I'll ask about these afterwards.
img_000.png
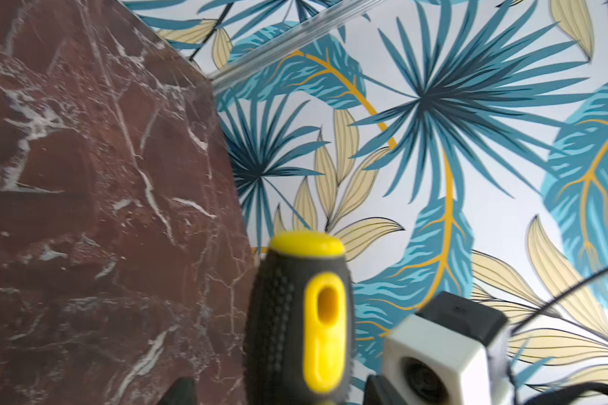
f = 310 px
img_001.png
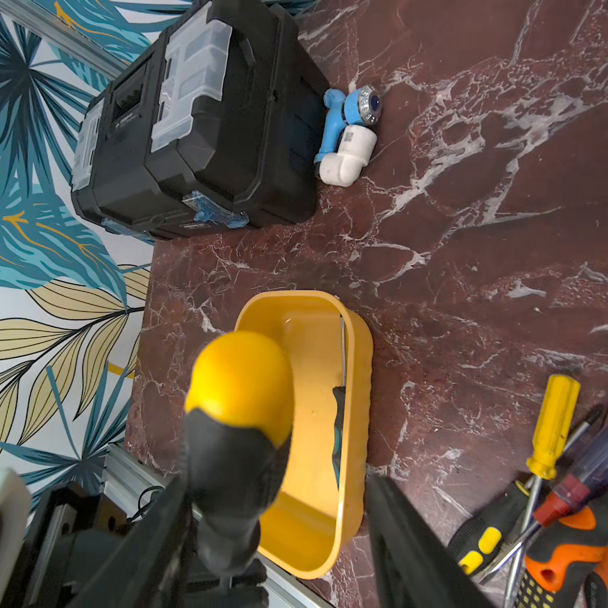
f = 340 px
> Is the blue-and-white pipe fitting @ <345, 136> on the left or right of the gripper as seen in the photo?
Right.
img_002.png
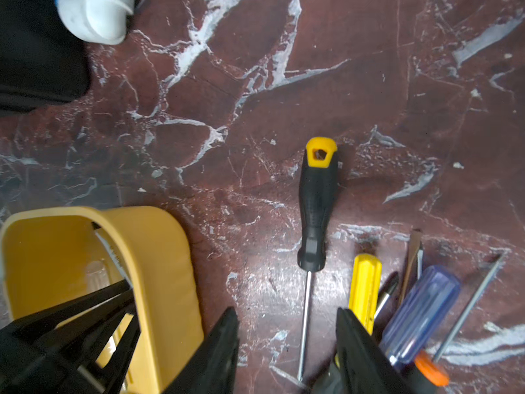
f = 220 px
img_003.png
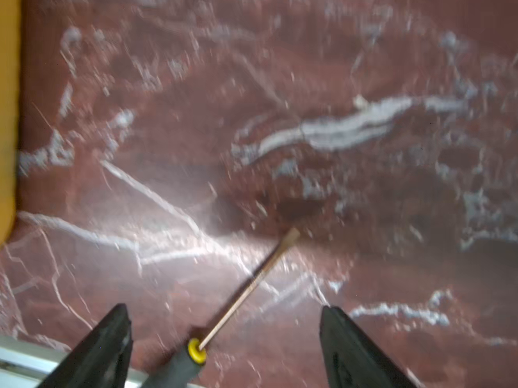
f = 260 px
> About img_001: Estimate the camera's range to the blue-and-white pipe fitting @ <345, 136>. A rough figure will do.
15 inches.
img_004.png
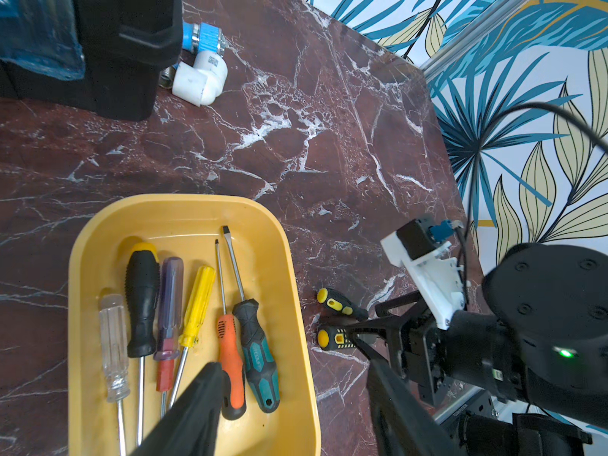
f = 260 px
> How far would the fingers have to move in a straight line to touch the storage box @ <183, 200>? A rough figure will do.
6 inches.
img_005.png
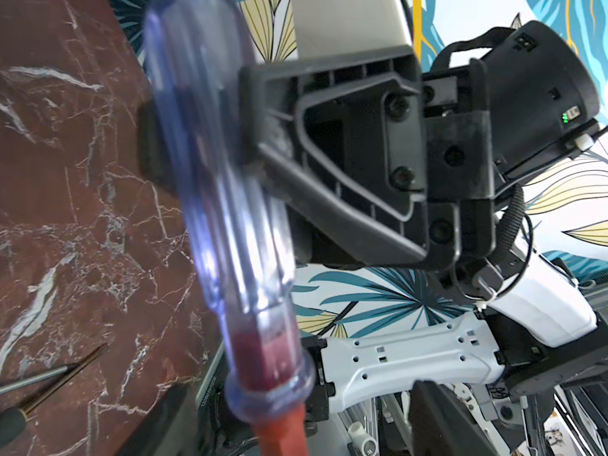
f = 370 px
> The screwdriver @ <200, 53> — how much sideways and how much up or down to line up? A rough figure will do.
Left: 1 inch; up: 3 inches.
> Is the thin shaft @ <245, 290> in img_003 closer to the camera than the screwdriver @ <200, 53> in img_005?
No.
